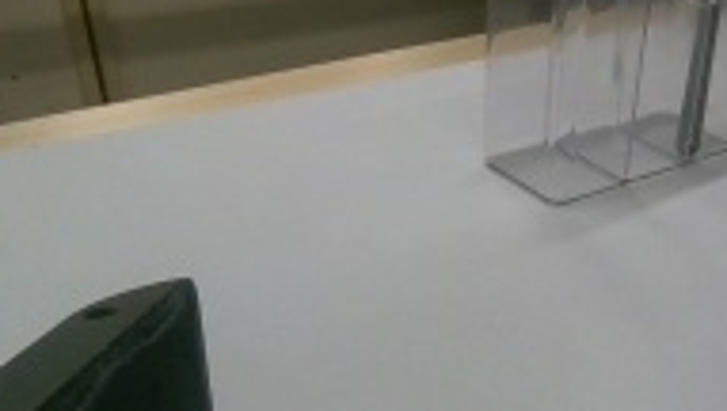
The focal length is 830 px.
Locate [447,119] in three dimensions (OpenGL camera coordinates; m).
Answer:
(0.046, 0.046, -0.447)

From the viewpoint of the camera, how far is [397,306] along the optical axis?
0.989 feet

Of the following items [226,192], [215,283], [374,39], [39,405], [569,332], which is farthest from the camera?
[374,39]

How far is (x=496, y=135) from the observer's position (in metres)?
0.384

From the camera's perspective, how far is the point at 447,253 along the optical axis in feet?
1.091

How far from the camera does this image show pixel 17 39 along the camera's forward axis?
148.9cm

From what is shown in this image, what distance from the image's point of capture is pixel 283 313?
0.302m

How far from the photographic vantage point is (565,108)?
1.119 ft

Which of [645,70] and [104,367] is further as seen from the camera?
[645,70]

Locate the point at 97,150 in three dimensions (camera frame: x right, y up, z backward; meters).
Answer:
(-0.123, 0.025, -0.423)

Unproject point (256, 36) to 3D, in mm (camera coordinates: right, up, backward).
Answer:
(-196, 326, -1684)

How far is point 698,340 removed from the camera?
27.3 cm

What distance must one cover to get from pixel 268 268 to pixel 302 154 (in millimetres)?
100

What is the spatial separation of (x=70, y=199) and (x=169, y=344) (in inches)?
12.28

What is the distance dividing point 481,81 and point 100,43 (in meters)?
1.213

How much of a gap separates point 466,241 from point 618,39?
4.14 inches

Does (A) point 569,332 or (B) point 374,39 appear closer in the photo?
(A) point 569,332

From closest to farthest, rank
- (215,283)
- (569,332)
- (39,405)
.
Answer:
(39,405)
(569,332)
(215,283)

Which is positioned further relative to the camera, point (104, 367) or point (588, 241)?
point (588, 241)

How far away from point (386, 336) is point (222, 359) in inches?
2.13

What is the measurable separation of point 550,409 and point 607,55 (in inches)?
6.26

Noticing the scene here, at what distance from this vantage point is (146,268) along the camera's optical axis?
0.332 metres

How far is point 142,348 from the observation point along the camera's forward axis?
84 mm
